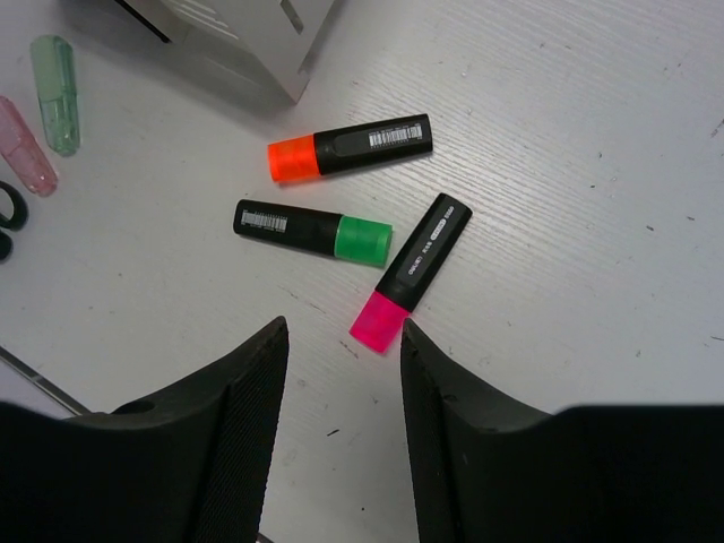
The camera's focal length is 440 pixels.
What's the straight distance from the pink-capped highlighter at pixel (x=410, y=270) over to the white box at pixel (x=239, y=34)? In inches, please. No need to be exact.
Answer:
6
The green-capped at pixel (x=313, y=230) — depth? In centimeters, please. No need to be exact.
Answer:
28
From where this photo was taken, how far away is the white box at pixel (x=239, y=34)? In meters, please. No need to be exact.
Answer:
0.21
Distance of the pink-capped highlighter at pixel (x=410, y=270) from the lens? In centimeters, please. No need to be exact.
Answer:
27
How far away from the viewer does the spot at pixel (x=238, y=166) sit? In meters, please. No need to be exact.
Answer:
0.31
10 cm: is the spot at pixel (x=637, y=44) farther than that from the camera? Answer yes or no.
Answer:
yes
